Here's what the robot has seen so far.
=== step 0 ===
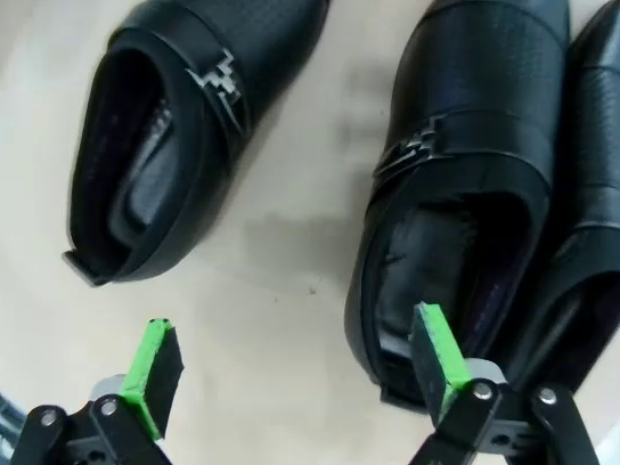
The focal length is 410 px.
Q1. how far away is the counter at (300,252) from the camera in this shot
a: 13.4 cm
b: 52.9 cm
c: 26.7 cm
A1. c

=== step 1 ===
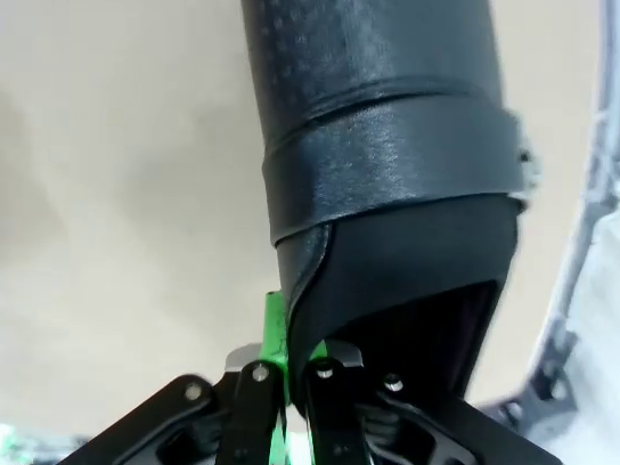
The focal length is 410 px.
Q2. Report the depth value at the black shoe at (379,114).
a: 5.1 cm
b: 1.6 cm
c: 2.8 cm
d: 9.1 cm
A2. d

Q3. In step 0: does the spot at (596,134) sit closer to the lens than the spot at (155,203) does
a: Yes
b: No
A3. a

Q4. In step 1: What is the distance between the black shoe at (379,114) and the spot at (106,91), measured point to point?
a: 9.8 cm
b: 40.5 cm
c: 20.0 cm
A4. c

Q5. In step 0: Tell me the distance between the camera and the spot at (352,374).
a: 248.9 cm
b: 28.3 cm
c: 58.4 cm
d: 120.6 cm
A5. b

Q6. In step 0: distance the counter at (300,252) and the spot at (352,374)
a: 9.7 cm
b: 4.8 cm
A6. a

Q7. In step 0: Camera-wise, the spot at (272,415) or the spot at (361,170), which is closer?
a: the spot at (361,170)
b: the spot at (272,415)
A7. a

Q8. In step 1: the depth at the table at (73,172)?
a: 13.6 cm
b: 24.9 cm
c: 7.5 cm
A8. b

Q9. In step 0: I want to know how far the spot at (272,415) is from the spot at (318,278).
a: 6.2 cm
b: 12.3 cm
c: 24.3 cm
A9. b

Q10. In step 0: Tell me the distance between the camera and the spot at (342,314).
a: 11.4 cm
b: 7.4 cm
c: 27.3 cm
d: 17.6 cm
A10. c

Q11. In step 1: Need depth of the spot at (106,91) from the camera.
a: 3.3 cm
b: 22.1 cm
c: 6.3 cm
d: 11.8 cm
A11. b

